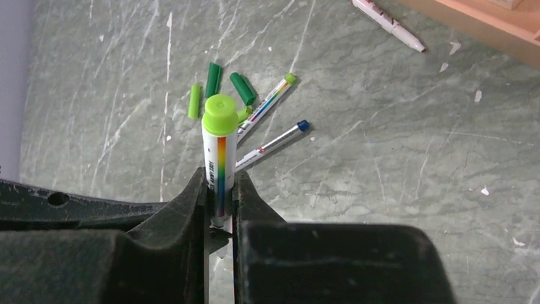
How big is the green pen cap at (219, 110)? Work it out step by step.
Real size ≈ 1.2 cm
Endpoints: (219, 94), (219, 136)
Size in the image = 136 - 94 = 42 px
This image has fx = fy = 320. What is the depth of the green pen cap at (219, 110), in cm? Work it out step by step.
Depth = focal length * real size / size in the image = 320 * 1.2 / 42 = 9.1 cm
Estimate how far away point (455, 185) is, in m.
0.227
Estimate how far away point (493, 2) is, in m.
0.198
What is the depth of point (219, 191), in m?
0.116
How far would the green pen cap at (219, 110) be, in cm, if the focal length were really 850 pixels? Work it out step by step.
Depth = focal length * real size / size in the image = 850 * 1.2 / 42 = 24.3 cm
